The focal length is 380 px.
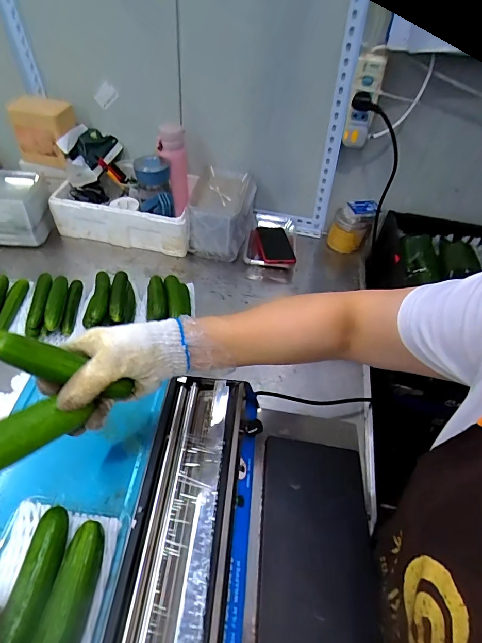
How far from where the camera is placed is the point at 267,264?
2.929ft

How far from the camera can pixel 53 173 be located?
97.1 centimetres

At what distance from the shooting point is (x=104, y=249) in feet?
3.085

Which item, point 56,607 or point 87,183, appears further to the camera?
point 87,183

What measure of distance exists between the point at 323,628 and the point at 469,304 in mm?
339

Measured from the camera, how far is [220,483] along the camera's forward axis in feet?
1.309

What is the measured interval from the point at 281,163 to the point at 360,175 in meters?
0.474

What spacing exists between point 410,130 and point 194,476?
0.768m

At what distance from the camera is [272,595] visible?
0.391 m

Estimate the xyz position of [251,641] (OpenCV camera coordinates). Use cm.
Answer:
(1.0, 31.0, 36.7)

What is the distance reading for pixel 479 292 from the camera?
303 millimetres

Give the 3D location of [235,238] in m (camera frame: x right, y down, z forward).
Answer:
(-0.012, -0.193, 0.882)

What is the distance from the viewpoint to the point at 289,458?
0.486 meters

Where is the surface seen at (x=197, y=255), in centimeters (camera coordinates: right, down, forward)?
(-10.8, -16.5, 94.4)

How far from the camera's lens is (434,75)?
672mm

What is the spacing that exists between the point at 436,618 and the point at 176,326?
0.306 m

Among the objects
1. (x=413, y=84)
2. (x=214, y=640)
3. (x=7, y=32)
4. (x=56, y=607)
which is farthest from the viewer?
(x=7, y=32)

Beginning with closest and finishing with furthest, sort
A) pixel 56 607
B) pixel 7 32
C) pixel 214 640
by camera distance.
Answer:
pixel 56 607, pixel 214 640, pixel 7 32

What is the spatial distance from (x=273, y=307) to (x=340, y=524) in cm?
26.7

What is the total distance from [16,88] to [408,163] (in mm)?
1039

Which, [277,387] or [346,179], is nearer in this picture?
[277,387]

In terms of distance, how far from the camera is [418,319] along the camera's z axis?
1.116 ft
